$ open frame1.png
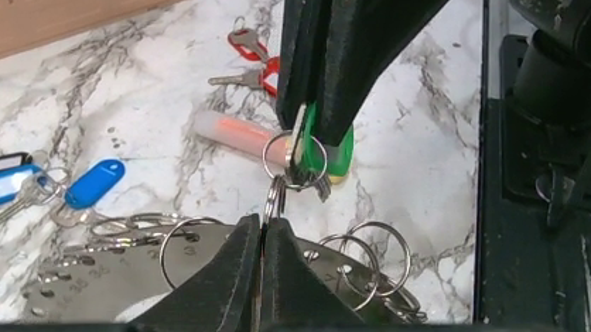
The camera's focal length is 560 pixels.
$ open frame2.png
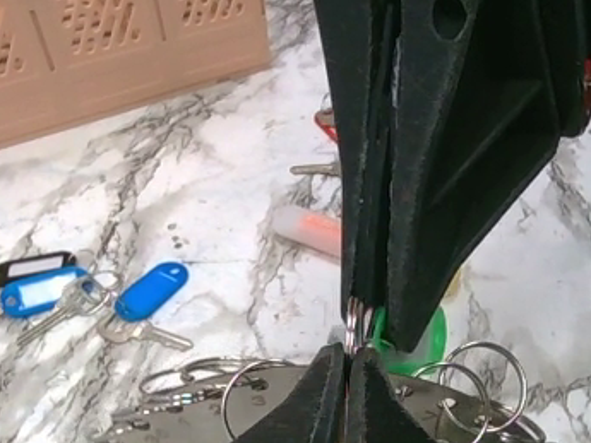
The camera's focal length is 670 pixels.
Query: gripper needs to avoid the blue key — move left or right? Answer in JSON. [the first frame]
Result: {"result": "right"}
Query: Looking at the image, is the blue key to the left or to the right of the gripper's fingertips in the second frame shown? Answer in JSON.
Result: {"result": "left"}
